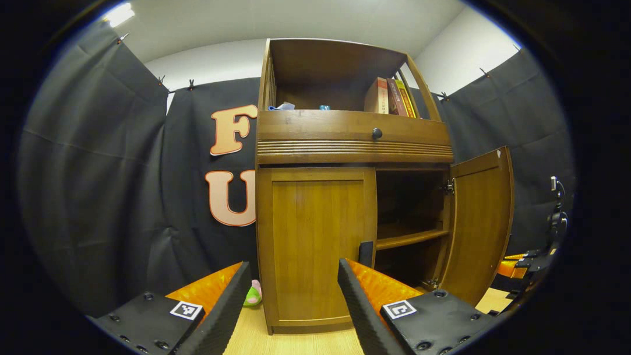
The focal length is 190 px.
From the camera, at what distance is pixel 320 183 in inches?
16.67

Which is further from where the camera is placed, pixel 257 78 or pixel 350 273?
pixel 257 78

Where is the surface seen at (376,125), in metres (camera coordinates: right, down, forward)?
(0.165, -0.154, 0.459)

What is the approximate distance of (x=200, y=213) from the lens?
86.6cm

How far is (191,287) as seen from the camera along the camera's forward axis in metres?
0.080

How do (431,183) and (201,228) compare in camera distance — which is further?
(201,228)

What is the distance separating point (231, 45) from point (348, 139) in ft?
6.665

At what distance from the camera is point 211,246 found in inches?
34.34

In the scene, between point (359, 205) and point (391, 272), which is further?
point (391, 272)

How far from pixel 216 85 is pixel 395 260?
5.261 ft

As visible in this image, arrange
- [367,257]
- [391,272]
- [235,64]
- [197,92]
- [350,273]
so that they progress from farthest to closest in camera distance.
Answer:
[235,64]
[197,92]
[391,272]
[367,257]
[350,273]

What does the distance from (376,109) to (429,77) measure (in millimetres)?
1701

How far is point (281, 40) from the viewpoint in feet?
1.822

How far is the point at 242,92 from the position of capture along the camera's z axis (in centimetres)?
100.7

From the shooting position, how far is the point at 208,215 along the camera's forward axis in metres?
0.873

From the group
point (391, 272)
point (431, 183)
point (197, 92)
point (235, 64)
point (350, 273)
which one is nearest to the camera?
point (350, 273)

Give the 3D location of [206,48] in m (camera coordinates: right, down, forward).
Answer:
(-1.176, -1.718, 1.360)

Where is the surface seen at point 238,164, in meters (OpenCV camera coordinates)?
(-0.401, -0.080, 0.906)

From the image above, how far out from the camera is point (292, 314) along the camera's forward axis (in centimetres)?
37.8

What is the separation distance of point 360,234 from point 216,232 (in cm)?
81.2

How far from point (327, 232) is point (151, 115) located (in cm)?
108.4

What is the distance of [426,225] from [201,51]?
8.482ft

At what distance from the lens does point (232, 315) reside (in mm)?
78
